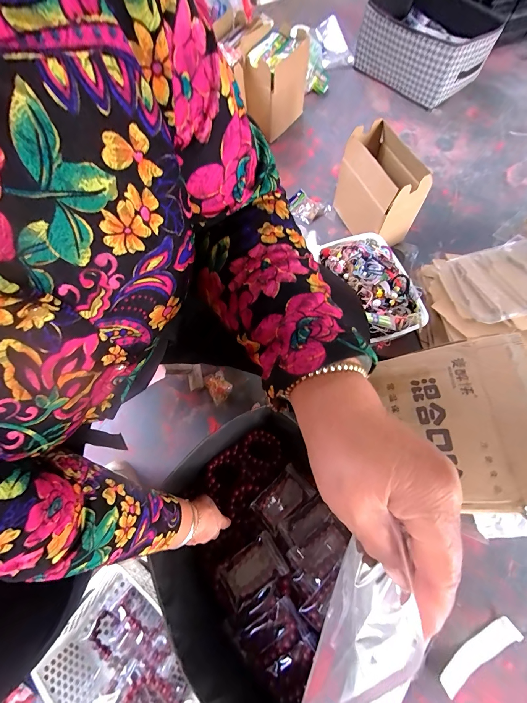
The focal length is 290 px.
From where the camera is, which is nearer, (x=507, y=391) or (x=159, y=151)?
(x=159, y=151)

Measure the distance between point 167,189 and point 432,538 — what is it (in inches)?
9.76

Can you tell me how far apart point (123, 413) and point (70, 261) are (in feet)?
2.048

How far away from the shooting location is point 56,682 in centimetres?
48.7

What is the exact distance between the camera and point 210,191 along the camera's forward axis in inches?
8.93

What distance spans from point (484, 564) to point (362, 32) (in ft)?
6.111

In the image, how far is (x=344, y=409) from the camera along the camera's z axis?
0.163 m

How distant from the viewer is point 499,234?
893 millimetres

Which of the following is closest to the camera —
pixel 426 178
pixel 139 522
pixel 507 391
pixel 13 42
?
pixel 13 42

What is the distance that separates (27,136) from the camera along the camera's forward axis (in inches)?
5.22

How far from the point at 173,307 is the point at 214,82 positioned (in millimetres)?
158

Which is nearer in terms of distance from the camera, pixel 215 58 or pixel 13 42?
pixel 13 42

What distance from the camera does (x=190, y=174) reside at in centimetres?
21.4

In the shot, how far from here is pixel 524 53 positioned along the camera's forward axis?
1.237 metres

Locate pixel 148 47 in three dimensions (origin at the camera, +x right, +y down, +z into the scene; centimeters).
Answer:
(-5.8, -15.4, 14.9)

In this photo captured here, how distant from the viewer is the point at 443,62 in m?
1.069

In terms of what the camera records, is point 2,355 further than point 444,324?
No

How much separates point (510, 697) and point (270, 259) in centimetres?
87.3

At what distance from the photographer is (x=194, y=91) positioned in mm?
180

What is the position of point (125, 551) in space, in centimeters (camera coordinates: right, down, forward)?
(-15.3, 22.3, 32.8)

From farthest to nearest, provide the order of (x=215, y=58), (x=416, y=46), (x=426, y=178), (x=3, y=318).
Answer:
(x=416, y=46)
(x=426, y=178)
(x=215, y=58)
(x=3, y=318)

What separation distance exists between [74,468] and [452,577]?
1.032ft

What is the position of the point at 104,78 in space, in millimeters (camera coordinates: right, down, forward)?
(-77, -132, 143)
